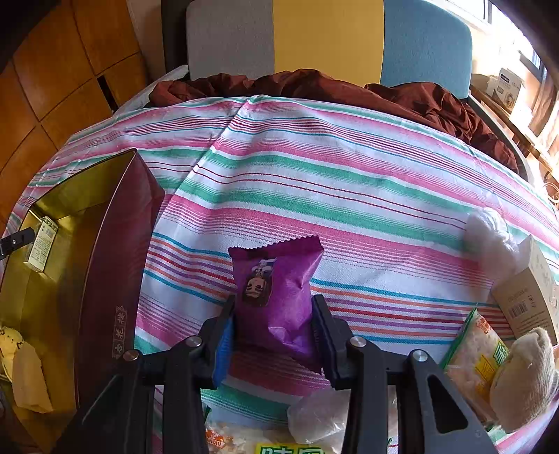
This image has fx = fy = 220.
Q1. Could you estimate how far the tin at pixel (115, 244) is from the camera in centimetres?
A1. It's about 10.8 cm away.

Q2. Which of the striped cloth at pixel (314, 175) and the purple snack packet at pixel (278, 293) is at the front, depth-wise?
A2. Looks like the purple snack packet.

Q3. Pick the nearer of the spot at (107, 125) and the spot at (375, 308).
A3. Pretty sure it's the spot at (375, 308).

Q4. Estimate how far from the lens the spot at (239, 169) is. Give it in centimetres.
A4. Somewhere near 18.6 cm.

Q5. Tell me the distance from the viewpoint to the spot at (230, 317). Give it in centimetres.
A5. Maybe 9.3 cm.

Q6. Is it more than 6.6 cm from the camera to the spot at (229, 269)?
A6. yes

